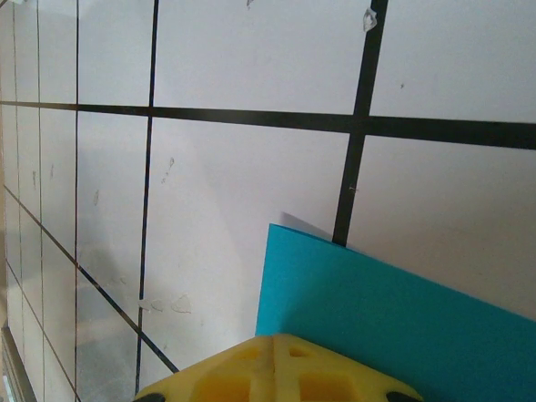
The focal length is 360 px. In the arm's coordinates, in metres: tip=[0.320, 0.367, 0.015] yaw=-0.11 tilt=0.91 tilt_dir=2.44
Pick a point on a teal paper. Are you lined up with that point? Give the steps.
Teal paper: at (480, 362)
Spot straight below the gripper: (288, 349)
Error right in the image ≈ 0.047 m
Error up in the image ≈ 0.009 m (as if seen from straight overhead; perspective puts the point's pixel below the landing spot)
Image right, in the arm's axes = (cos(yaw), sin(yaw)) = (cos(-0.11), sin(-0.11)) = (0.994, -0.110)
Image up, in the arm's axes = (-sin(yaw), cos(yaw)) = (0.110, 0.994)
Move = error right * image right + error up * image up = 0.047 * (0.994, -0.110) + 0.009 * (0.110, 0.994) = (0.048, 0.004) m
Target = tip + move = (0.320, 0.367) + (0.048, 0.004) = (0.368, 0.371) m
Distance to move = sqrt(0.048^2 + 0.004^2) = 0.048 m
Lined up (within 0.02 m)? 0.048 >= 0.02, so no
